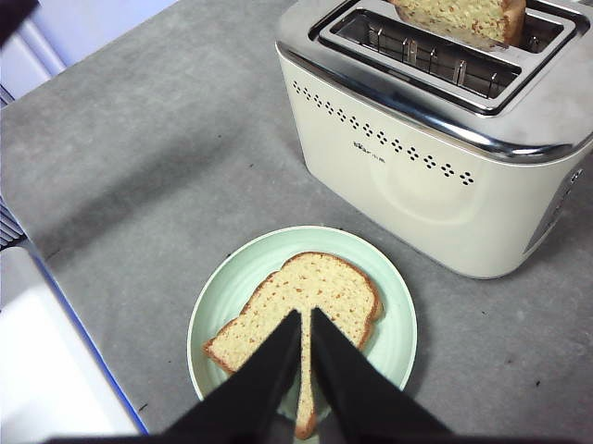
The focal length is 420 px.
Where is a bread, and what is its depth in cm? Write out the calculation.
Position in the image: (491, 18)
Endpoints: (412, 22), (523, 22)
Size in the image = 523 - 412 = 111 px
True size ≈ 7.8 cm
Depth = focal length * true size / size in the image = 420 * 7.8 / 111 = 29.5 cm
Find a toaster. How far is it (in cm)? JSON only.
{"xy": [458, 142], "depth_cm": 25.5}
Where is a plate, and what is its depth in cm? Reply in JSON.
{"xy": [390, 351], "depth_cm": 36.1}
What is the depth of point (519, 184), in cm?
25.4
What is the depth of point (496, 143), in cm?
24.1
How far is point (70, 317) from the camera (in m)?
0.44
